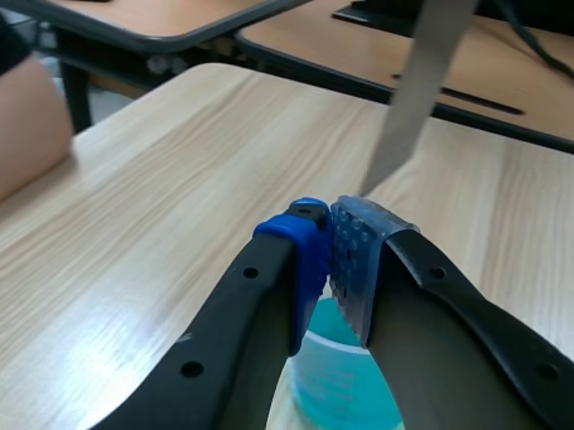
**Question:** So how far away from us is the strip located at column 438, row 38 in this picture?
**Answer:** Approx. 17.3 cm.

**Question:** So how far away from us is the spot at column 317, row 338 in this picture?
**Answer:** Approx. 22.4 cm.

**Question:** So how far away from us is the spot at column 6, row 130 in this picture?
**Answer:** Approx. 39.9 cm.

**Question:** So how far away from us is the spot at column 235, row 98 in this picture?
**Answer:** Approx. 60.2 cm.

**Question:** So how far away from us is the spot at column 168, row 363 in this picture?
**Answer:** Approx. 7.0 cm.

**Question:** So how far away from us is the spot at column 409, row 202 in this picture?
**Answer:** Approx. 45.6 cm.

